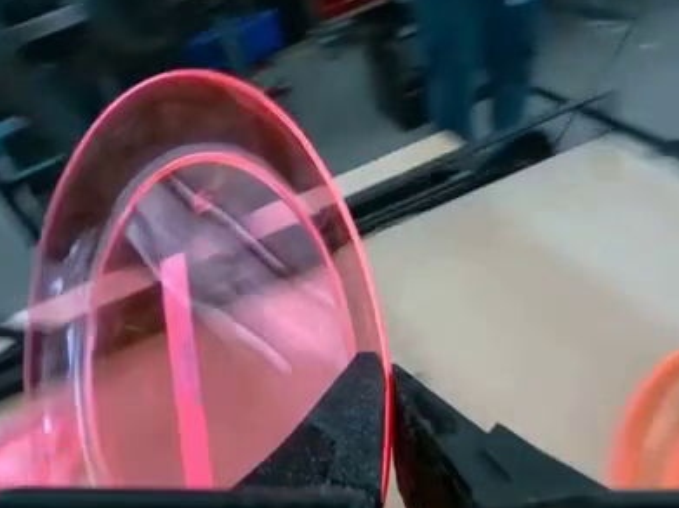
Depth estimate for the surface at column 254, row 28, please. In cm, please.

About 319.9 centimeters from the camera.

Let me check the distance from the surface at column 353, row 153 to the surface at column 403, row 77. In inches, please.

Roughly 18.0 inches in a straight line.

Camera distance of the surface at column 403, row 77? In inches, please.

Roughly 103.5 inches.

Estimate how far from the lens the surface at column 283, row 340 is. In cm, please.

It's about 14.5 centimeters away.

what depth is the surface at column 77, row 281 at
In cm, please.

It's 19.7 centimeters away.

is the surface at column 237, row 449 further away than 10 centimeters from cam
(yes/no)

Yes

